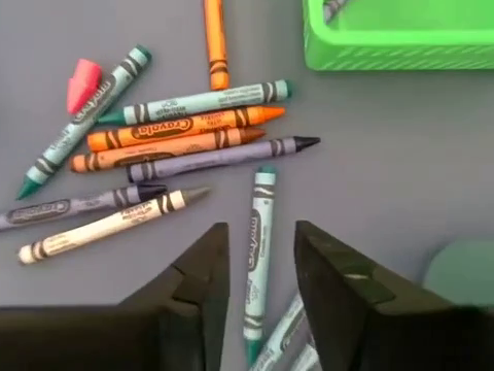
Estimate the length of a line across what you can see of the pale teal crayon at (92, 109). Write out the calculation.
True size ~ 9.0 cm
Endpoints: (17, 198), (144, 49)
Apparent size = sqrt((144 - 17)**2 + (198 - 49)**2) = 196 px
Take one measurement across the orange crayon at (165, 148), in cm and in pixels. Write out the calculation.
True size ~ 9.0 cm
Endpoints: (71, 165), (264, 132)
Apparent size = sqrt((264 - 71)**2 + (165 - 132)**2) = 196 px
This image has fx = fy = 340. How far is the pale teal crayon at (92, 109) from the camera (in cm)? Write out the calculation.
Distance from the camera = focal length * true size / apparent size = 340 * 9.0 / 196 = 15.6 cm
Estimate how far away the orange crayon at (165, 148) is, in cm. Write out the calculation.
Distance from the camera = focal length * true size / apparent size = 340 * 9.0 / 196 = 15.6 cm
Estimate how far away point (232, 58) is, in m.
0.16
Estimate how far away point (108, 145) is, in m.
0.15
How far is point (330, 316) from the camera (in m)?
0.08
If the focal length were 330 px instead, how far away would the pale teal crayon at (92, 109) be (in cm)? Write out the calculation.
Distance from the camera = focal length * true size / apparent size = 330 * 9.0 / 196 = 15.2 cm
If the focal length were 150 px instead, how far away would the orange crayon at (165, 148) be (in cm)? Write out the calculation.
Distance from the camera = focal length * true size / apparent size = 150 * 9.0 / 196 = 6.9 cm
